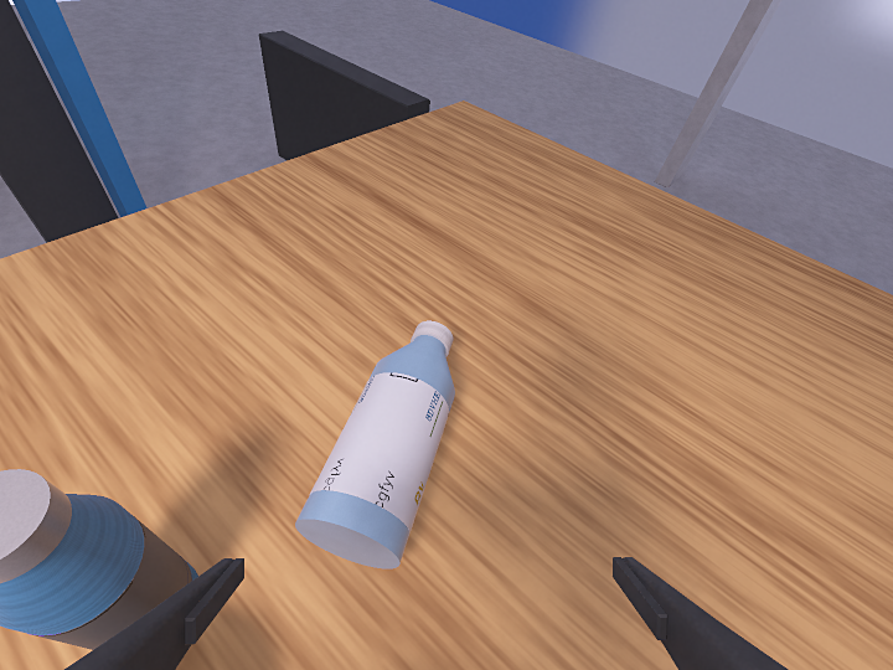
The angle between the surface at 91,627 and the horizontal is 90°.
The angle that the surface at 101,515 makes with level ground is 71°.
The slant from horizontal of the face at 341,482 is 22°.
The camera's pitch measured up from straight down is 42°.
